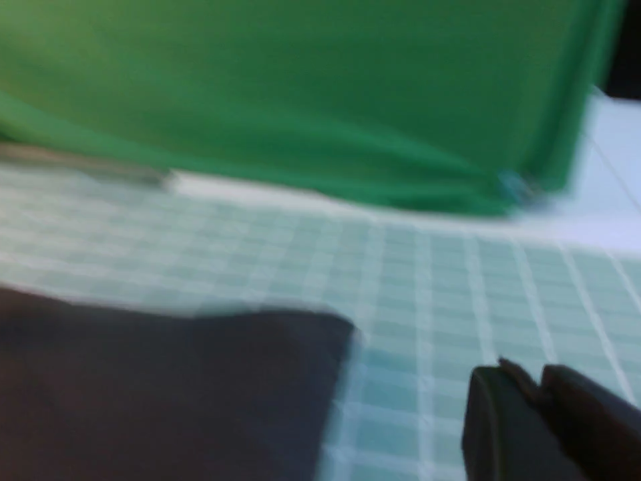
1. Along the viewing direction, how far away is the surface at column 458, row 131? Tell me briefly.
Measured from the camera, the surface at column 458, row 131 is 66.3 centimetres away.
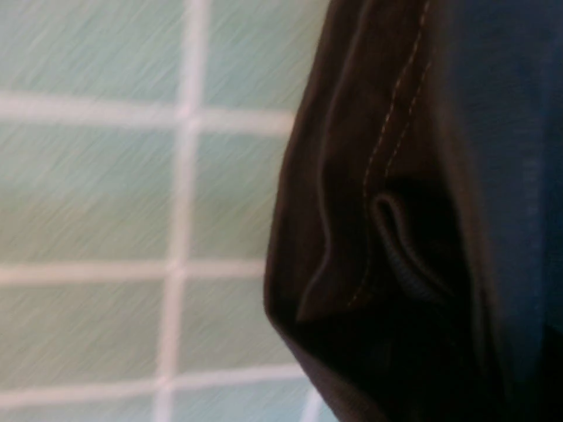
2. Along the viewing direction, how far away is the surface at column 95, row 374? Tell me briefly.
Measured from the camera, the surface at column 95, row 374 is 13.1 centimetres away.
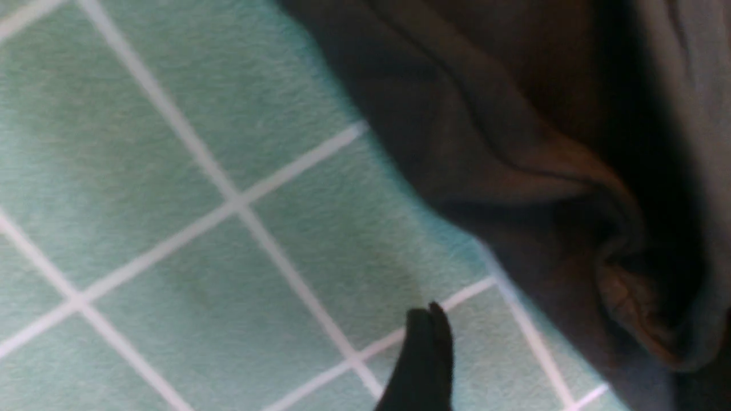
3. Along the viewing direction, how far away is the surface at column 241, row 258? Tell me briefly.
Measured from the camera, the surface at column 241, row 258 is 11.9 centimetres away.
